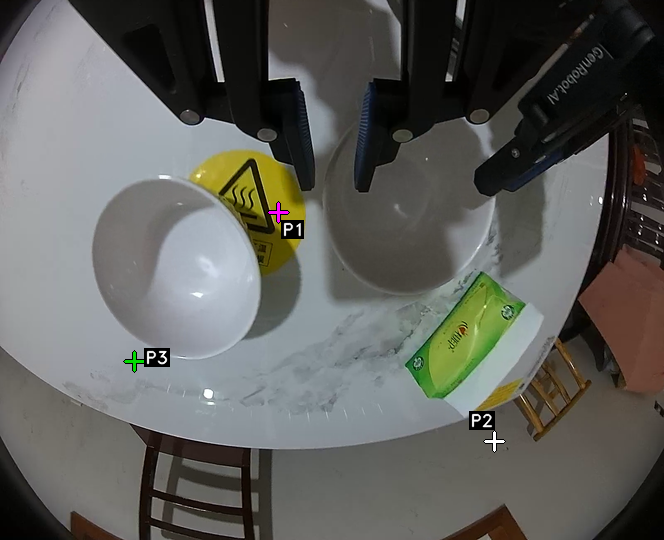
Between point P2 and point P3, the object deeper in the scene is point P2.
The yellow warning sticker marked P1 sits 181 millimetres from the camera.
